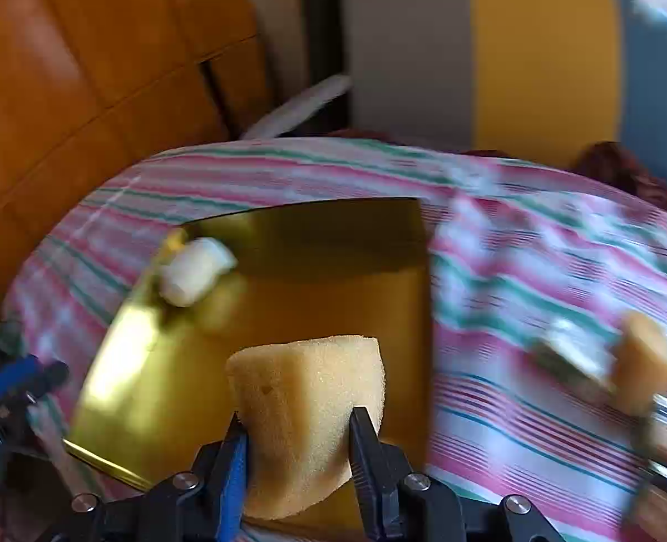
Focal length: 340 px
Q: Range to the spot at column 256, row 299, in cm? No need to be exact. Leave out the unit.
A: 33
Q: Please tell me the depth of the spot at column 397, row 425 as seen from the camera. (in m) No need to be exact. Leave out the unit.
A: 0.22
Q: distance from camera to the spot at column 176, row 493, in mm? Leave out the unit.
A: 61
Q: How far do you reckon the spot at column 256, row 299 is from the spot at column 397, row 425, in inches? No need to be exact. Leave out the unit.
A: 7
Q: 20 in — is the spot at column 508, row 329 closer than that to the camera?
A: Yes.
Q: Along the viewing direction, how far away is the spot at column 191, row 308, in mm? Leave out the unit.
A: 334
